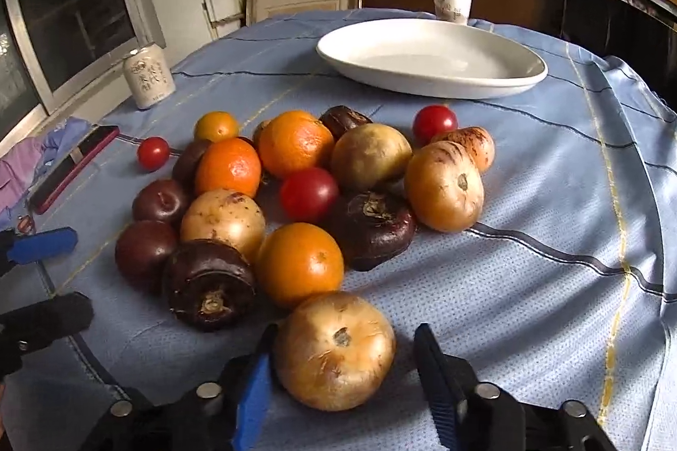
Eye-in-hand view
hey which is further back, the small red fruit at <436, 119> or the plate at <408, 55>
the plate
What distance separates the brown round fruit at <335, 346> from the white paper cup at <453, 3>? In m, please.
roughly 0.561 m
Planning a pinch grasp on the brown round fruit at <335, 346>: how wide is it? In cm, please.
roughly 3.9 cm
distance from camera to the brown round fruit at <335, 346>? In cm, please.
roughly 9.7 cm
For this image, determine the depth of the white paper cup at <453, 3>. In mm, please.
roughly 377 mm
